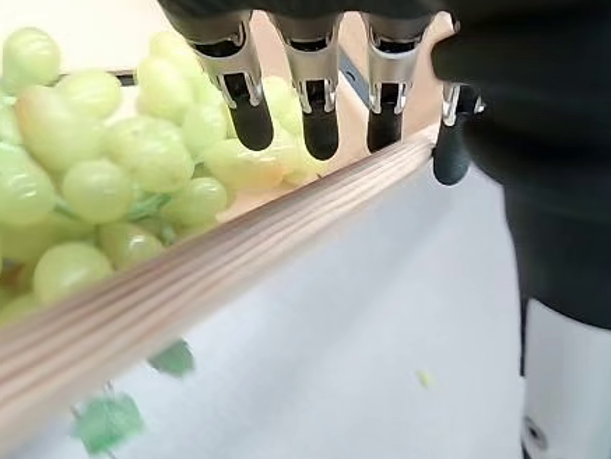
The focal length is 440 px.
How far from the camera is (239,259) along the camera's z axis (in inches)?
4.11

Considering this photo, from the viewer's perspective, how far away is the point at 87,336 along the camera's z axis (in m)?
0.084

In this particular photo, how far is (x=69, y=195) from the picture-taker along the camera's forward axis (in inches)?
5.79

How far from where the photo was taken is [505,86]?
59 mm

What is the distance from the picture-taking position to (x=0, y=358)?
7.9 centimetres

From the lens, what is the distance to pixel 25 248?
138 millimetres

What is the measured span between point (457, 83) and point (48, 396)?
8.5cm

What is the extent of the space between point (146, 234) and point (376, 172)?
77 millimetres

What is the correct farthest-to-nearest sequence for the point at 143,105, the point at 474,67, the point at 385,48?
1. the point at 143,105
2. the point at 385,48
3. the point at 474,67

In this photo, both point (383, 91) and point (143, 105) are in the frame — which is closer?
point (383, 91)

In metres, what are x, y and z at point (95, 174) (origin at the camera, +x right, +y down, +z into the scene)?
(-0.064, -0.016, 0.151)

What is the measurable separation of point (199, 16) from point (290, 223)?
0.047m

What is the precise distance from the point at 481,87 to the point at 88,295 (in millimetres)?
78

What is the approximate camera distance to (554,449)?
8.3 cm

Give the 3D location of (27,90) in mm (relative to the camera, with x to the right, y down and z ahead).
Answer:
(-88, -43, 162)

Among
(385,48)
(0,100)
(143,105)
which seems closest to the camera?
(385,48)

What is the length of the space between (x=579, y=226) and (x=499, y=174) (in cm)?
1.5

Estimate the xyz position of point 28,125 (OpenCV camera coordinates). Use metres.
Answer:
(-0.081, -0.030, 0.150)

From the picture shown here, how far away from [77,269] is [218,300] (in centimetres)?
5.4

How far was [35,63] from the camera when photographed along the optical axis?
0.598 ft

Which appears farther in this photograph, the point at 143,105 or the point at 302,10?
the point at 143,105

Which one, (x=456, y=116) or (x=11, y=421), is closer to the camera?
(x=11, y=421)

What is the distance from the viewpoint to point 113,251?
0.472 feet
